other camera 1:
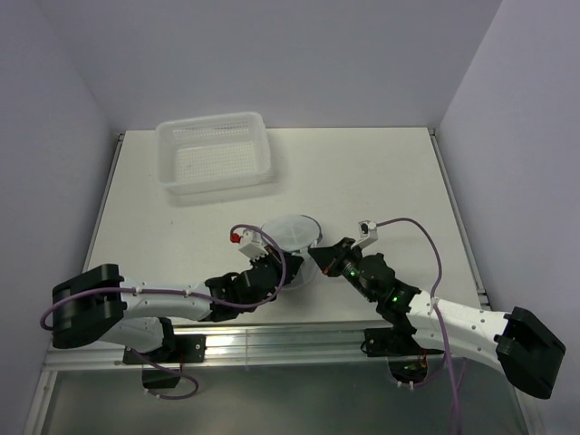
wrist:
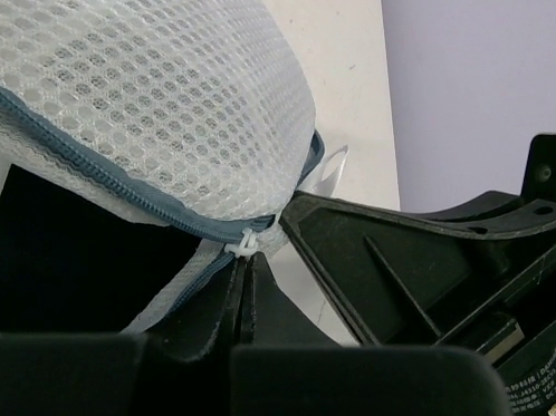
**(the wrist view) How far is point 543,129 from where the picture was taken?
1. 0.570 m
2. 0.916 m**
1

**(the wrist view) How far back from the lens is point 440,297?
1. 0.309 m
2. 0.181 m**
2

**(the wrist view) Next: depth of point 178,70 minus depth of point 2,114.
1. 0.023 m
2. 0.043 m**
1

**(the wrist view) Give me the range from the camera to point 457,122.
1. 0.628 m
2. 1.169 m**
1

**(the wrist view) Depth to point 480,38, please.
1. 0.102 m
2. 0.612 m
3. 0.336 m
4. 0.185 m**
2

